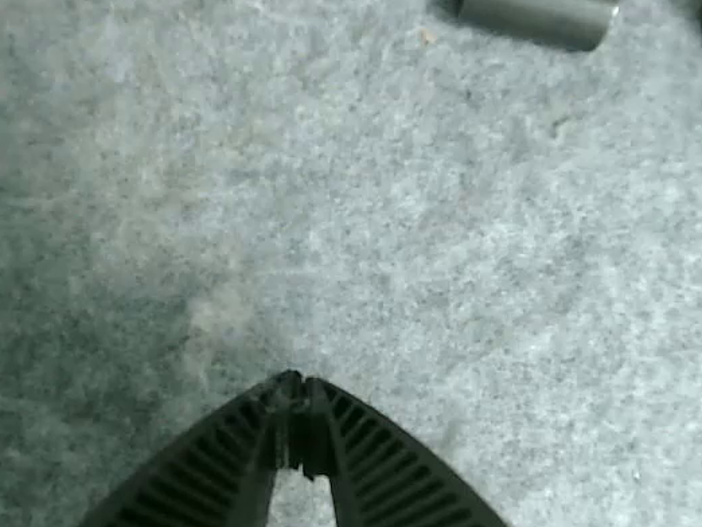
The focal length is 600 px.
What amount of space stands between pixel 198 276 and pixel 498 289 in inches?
2.79

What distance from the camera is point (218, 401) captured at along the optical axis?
136 mm

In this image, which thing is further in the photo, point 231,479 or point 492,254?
point 492,254

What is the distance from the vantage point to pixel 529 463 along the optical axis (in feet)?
0.455

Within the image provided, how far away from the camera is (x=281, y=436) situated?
111 mm

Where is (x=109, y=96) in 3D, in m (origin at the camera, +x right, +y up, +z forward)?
(-0.058, 0.040, 0.148)

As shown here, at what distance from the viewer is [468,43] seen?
0.155 m

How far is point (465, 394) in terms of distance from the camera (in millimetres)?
140

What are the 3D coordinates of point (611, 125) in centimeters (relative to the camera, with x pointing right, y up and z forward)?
(6.5, 3.4, 15.4)

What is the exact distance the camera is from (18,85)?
0.480 ft

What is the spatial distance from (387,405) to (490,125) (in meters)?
0.073

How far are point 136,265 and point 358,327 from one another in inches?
2.10

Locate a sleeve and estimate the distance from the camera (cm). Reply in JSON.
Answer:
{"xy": [537, 2], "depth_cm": 14.4}

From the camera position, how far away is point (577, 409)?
0.464 feet

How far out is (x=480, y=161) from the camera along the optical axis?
0.150 m

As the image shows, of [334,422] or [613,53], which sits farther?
[613,53]

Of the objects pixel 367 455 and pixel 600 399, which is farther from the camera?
pixel 600 399
